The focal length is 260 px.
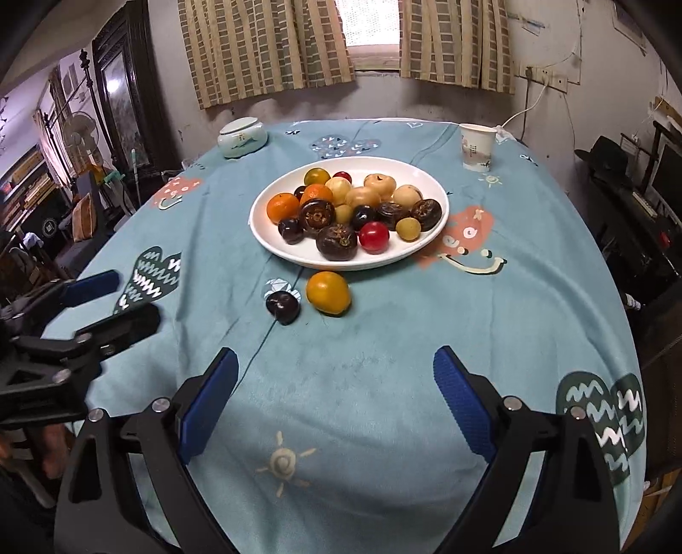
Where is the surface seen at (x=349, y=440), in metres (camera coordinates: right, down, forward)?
(0.009, 0.117, 0.164)

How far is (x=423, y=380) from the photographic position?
0.187m

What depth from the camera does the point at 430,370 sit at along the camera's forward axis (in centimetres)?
19.2

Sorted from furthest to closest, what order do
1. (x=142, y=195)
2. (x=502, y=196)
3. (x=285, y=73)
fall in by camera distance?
(x=142, y=195) → (x=285, y=73) → (x=502, y=196)

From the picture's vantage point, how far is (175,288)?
295mm

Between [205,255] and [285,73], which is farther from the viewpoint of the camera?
[285,73]

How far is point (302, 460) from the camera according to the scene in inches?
6.08

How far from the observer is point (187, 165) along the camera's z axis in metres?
1.069

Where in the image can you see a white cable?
(525,111)

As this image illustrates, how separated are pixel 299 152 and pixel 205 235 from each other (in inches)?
11.64

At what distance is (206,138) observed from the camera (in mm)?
1300

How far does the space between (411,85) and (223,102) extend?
2.960 feet

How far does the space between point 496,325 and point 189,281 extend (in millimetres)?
349

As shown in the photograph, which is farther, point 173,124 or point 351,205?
point 173,124

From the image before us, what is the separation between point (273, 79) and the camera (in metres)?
0.888

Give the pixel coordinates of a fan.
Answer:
[81, 135]

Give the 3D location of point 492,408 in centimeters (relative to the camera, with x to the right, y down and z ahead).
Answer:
(4.9, 4.1, 6.5)

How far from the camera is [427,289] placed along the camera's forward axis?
0.240 metres

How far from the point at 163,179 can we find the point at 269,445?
1.624 metres

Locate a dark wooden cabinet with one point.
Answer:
[124,89]
